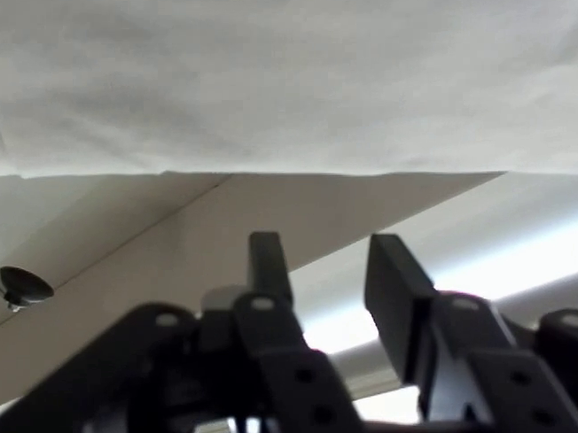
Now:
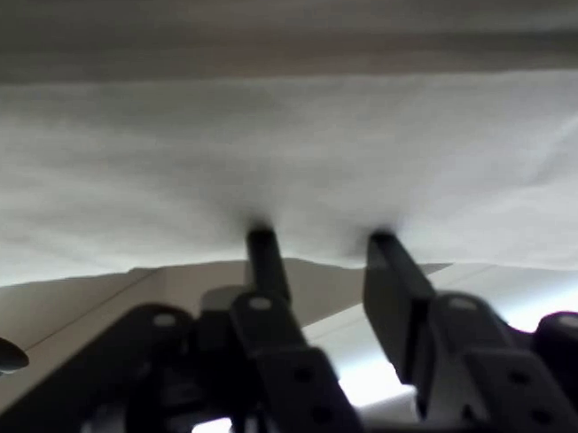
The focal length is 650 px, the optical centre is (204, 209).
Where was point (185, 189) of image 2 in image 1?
[232, 68]
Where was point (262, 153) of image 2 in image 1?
[309, 26]
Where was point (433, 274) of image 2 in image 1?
[450, 203]
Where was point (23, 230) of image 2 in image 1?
[74, 115]
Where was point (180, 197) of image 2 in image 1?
[226, 77]
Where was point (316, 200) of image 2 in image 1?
[357, 81]
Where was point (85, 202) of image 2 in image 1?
[135, 83]
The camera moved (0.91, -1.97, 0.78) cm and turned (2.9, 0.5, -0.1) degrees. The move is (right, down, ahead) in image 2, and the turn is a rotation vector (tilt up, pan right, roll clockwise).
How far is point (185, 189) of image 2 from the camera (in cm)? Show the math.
Same point in image 1: (232, 68)
Lens distortion: small
Corrected for the turn = (232, 68) rotated by (-2.9, -0.5, 0.1) degrees = (226, 102)
Shift in y = 102 − 189 = -87 px
Pixels from centre = 102 − 209 = -107 px
Depth = (focal length × move down − pixels from centre × move ahead) / shift = (650 × (-1.97) − (-107) × 0.78) / (-87) = (-1280.5 − (-83.46)) / (-87) = -1197.04 / (-87) = 13.8 cm
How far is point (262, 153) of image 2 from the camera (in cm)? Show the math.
Same point in image 1: (309, 26)
Lens distortion: small
Corrected for the turn = (309, 26) rotated by (-2.9, -0.5, 0.1) degrees = (302, 61)
Shift in y = 61 − 153 = -92 px
Pixels from centre = 61 − 209 = -148 px
Depth = (focal length × move down − pixels from centre × move ahead) / shift = (650 × (-1.97) − (-148) × 0.78) / (-92) = (-1280.5 − (-115.44)) / (-92) = -1165.06 / (-92) = 12.7 cm
